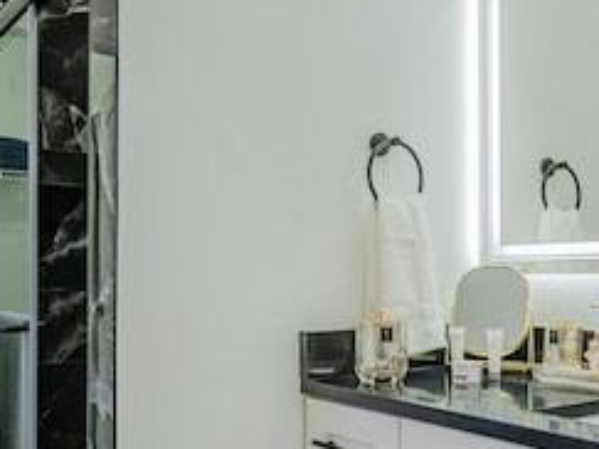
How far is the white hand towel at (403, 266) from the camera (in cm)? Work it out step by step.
Edge pixels: (387, 194), (416, 356)
Physical span: about 38.4 cm
Apparent span = sqrt((416 - 387)^2 + (356 - 194)^2) = 165 px
Focal length: about 750 px
Depth = focal length * physical span / apparent span = 750 * 38.4 / 165 = 174.5 cm
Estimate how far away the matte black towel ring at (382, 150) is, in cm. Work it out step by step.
Edge pixels: (377, 132), (377, 200)
Physical span: about 16.4 cm
Apparent span = 200 - 132 = 68 px
Depth = focal length * physical span / apparent span = 750 * 16.4 / 68 = 180.9 cm
